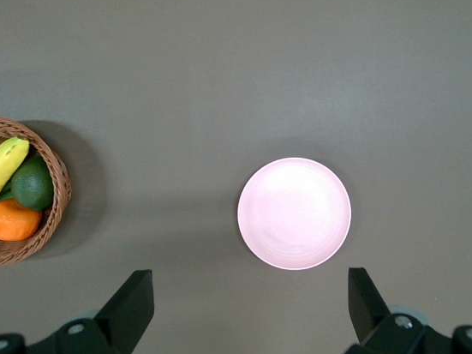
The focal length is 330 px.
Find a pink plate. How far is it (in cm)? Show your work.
Location: (294, 206)
Edge pixels: (238, 213), (350, 213)
Size in pixels = 350 - 238 = 112 px
Physical size ≈ 19.8 cm
Distance from the camera = focal length · physical size / size in pixels = 330 · 19.8 / 112 = 58.3 cm
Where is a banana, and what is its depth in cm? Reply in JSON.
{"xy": [12, 152], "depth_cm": 51.2}
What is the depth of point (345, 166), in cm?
60.0
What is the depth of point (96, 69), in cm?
59.5
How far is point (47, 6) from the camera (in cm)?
59.1
